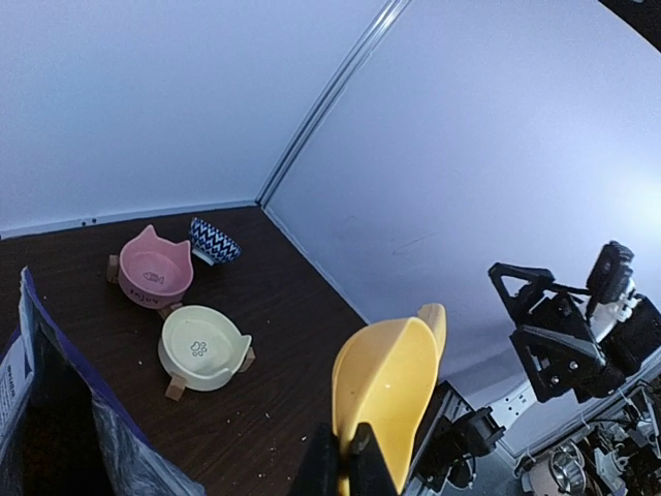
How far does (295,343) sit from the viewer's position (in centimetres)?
64.2

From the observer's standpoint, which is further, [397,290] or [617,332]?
[397,290]

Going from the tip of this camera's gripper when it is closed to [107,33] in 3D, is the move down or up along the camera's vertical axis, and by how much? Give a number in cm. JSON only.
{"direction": "up", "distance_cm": 36.7}

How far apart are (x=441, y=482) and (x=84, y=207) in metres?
0.853

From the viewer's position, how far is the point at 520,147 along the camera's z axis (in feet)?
2.120

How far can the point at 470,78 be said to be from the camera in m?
0.664

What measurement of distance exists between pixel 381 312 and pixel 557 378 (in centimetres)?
63.5

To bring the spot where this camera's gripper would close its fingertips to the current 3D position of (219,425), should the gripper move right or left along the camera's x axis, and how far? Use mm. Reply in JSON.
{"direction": "left", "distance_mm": 169}

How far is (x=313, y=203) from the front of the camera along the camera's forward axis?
0.912 meters

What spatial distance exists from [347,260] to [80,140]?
667 millimetres

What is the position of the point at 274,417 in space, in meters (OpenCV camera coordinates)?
(-0.100, 0.246, 0.492)

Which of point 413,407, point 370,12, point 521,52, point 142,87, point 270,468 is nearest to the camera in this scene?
point 413,407

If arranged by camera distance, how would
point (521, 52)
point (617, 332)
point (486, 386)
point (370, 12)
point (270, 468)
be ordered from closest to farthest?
point (617, 332)
point (270, 468)
point (521, 52)
point (370, 12)
point (486, 386)

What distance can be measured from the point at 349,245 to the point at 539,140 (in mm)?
522

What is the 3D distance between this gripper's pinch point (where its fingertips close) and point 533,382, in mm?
227

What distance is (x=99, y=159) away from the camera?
1.602 feet

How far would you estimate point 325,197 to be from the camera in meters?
0.892

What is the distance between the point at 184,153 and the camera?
64.1 centimetres

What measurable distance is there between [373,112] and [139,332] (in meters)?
0.686

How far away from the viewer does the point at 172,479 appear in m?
0.110

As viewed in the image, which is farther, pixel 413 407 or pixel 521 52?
pixel 521 52

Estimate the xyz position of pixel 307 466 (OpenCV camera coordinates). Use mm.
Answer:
(-7, 47, 69)

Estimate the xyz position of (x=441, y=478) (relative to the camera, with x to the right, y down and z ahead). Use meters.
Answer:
(0.197, 0.424, 0.558)

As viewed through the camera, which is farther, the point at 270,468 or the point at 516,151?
the point at 516,151

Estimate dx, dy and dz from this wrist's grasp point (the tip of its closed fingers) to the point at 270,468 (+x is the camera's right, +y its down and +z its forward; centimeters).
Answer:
(-9.8, 24.1, 32.8)

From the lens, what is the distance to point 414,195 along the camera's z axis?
78.0 centimetres

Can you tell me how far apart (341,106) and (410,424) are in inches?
32.17
